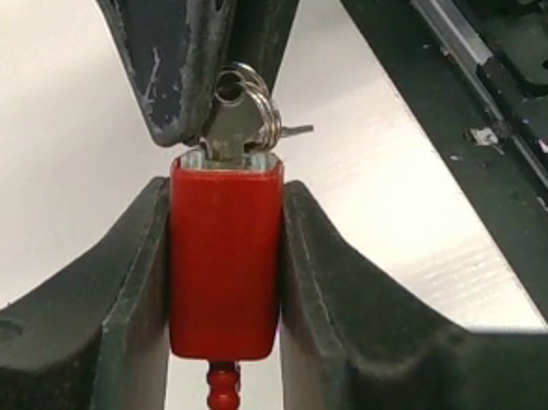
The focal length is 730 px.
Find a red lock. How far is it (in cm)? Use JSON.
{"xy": [224, 222], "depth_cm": 11.3}
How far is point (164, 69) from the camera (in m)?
0.124
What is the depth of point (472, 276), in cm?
31.8
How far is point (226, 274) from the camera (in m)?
0.113
